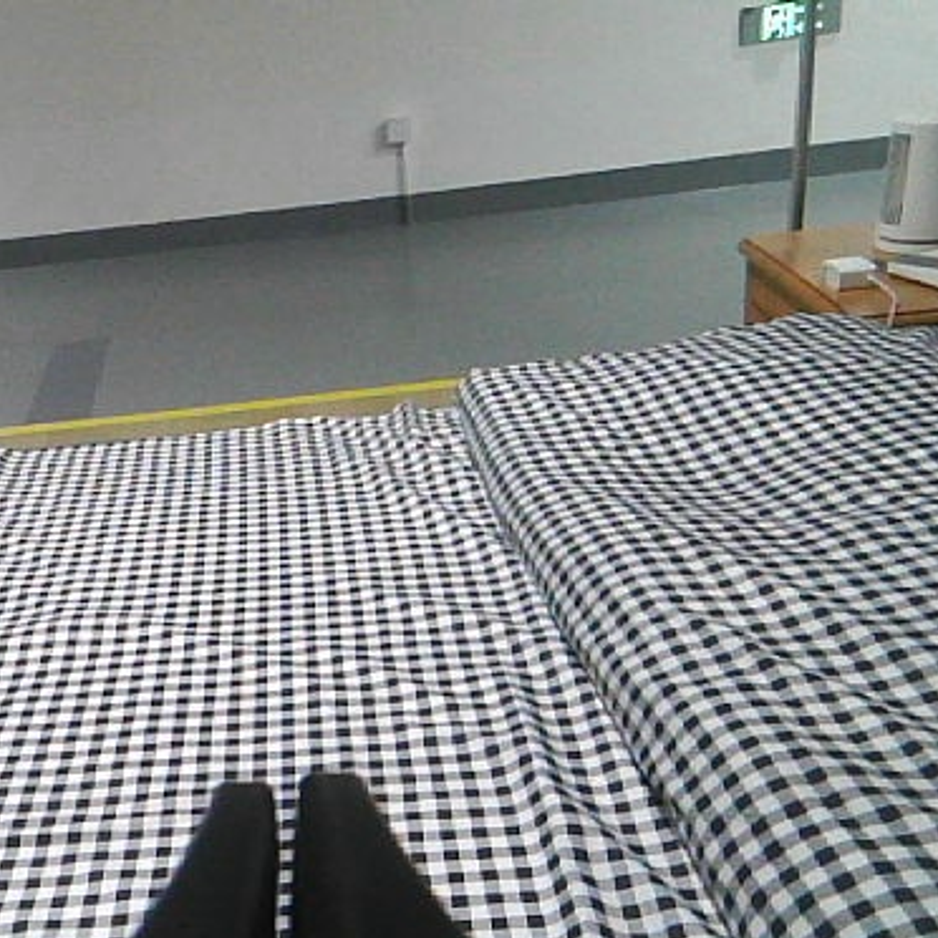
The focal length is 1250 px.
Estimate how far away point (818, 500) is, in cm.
100.5
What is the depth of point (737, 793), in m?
0.710
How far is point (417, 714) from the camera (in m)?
0.920
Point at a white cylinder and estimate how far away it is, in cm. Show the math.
Pixel: (929, 152)
Opposite edges: (923, 241), (932, 115)
Size in pixels = √((932 - 923)² + (241 - 115)²) = 126 px
Real size ≈ 17.3 cm
Distance = focal length × real size / size in pixels = 1250 × 17.3 / 126 = 171.6 cm
